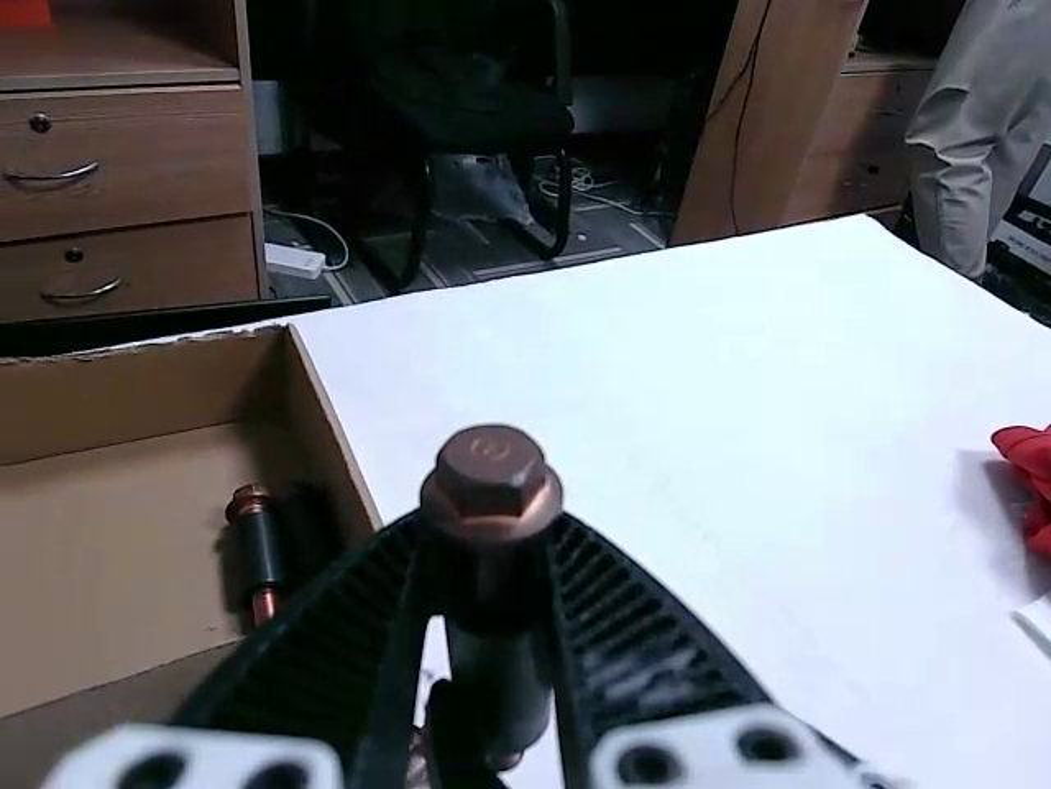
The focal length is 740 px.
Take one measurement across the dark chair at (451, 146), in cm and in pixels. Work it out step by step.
True size ≈ 53.8 cm
Edges: (340, 146), (564, 146)
Size in pixels = 564 - 340 = 224 px
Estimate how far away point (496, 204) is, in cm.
205.2
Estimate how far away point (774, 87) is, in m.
1.726
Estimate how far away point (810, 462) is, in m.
0.396
